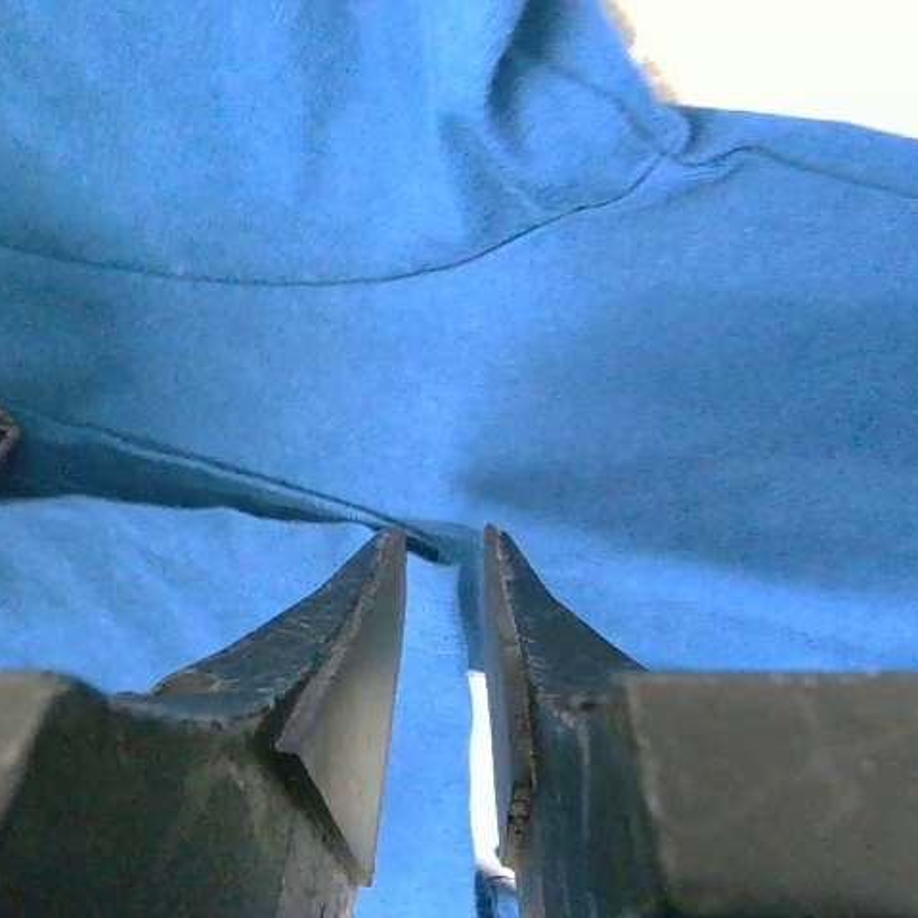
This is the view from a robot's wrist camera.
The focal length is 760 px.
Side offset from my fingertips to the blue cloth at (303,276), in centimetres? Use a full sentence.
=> The left/right gap between the gripper fingers and the blue cloth at (303,276) measures 3.0 centimetres to the left.
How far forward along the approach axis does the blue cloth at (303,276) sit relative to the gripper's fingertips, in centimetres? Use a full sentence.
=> The gripper's remaining advance to be level with the blue cloth at (303,276) is 4.8 centimetres.
